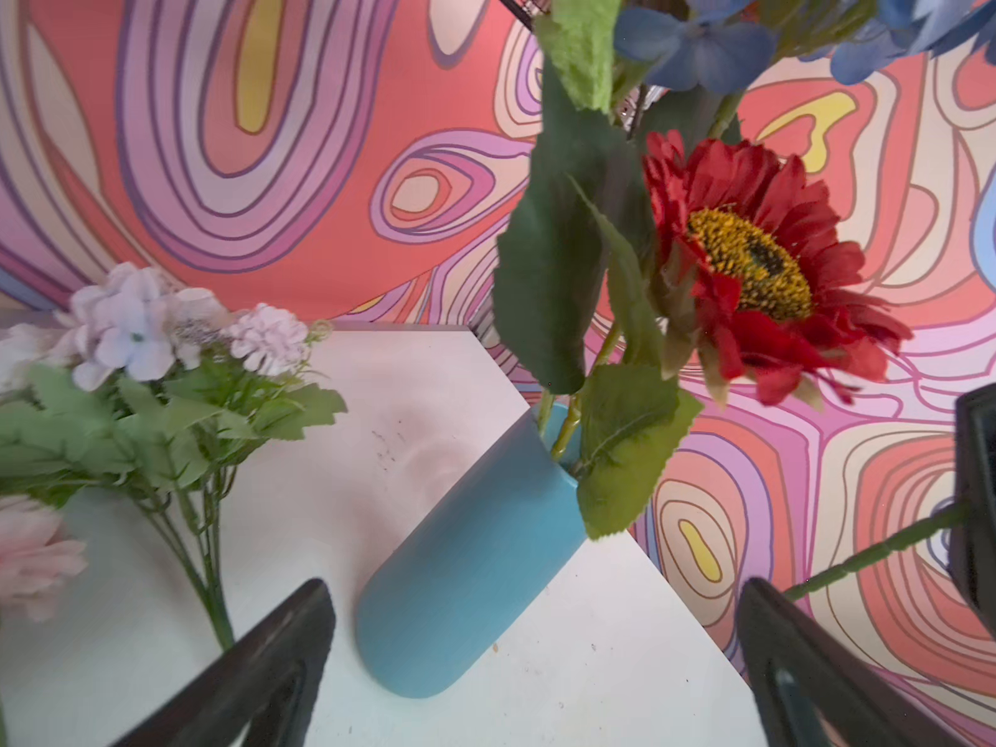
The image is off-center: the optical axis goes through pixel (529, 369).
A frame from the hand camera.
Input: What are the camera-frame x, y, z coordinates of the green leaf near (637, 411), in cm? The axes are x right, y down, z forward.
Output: 4.0, 1.6, 16.2
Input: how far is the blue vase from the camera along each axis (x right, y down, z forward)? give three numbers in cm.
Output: -2.2, 9.3, 23.9
